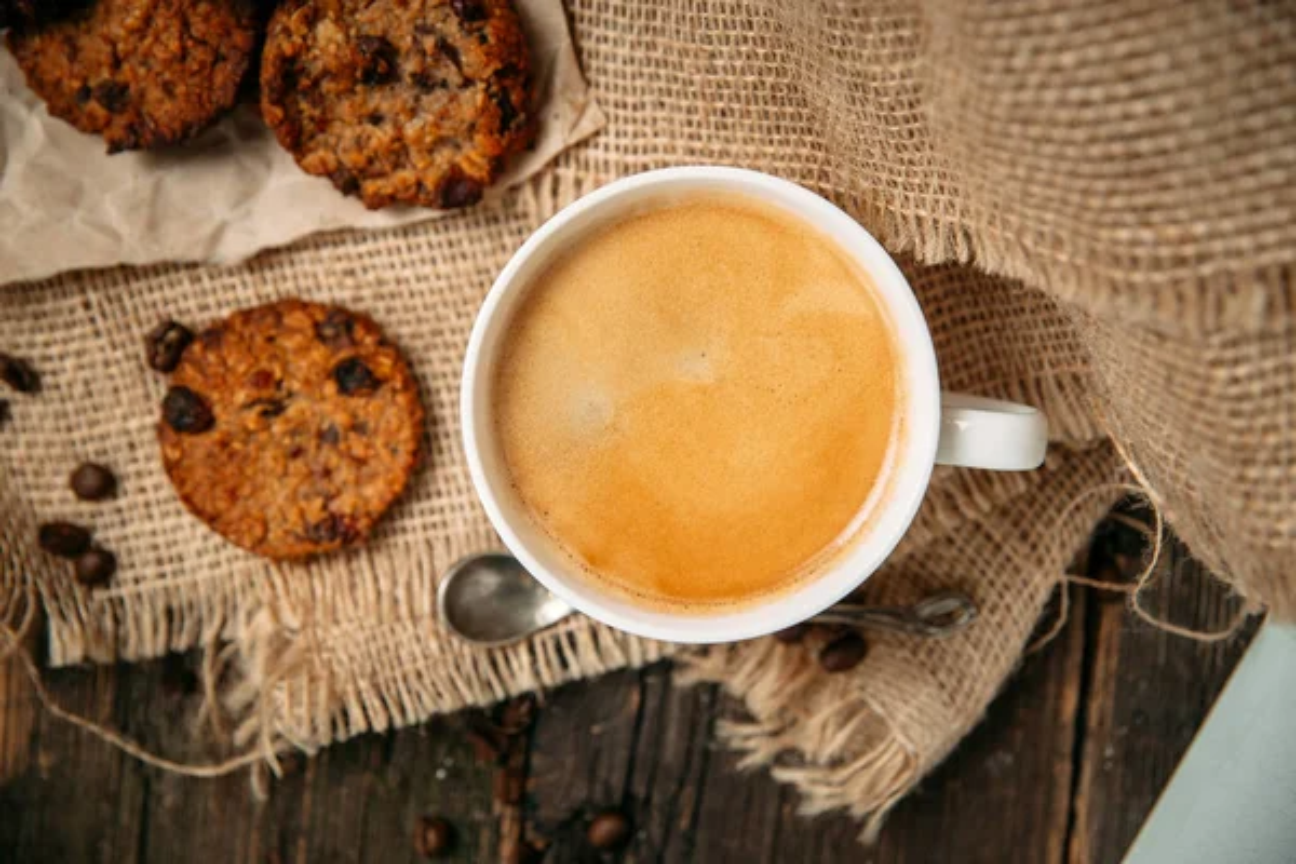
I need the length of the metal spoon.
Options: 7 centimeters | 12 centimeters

12 centimeters

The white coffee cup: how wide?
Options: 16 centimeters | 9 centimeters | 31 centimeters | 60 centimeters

9 centimeters

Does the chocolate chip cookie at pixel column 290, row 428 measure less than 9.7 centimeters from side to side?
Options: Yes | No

Yes

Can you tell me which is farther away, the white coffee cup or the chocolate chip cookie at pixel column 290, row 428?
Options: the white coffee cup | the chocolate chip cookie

the chocolate chip cookie

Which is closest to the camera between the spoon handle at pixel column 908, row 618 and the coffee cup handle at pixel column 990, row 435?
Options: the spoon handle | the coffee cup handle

the coffee cup handle

